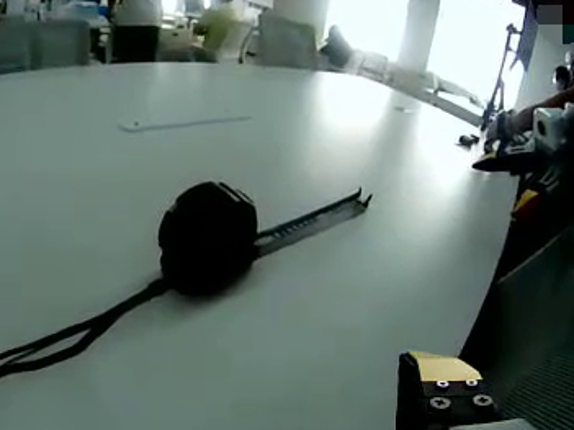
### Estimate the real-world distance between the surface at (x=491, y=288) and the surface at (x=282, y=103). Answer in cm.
66.9 centimeters

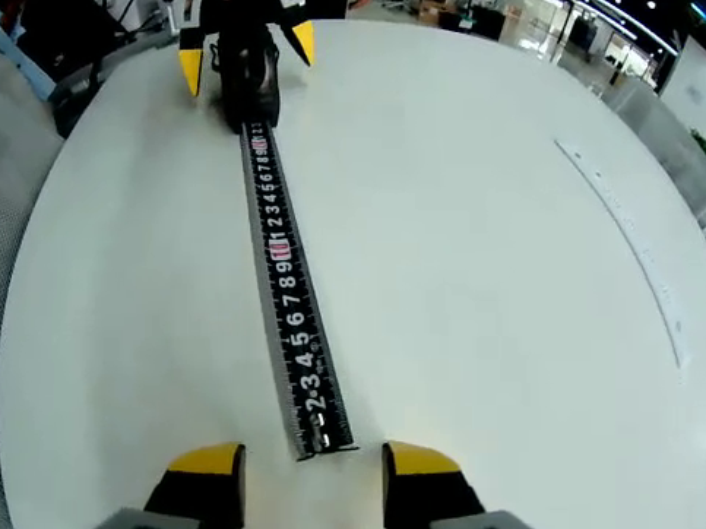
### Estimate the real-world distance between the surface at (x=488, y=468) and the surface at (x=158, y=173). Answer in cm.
29.5 centimeters

